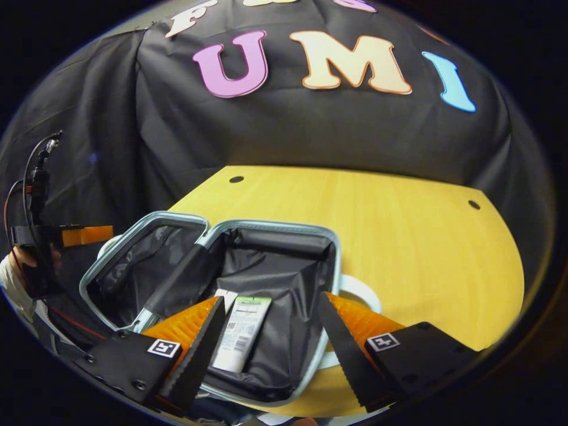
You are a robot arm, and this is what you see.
* **deeper object, the point at x=151, y=219 vs the point at x=278, y=177:** the point at x=278, y=177
* **depth reading for the point at x=214, y=161:** 73 cm
* **range to the point at x=237, y=206:** 54 cm
* **depth reading for the point at x=327, y=171:** 67 cm
* **the point at x=262, y=130 depth value:** 60 cm
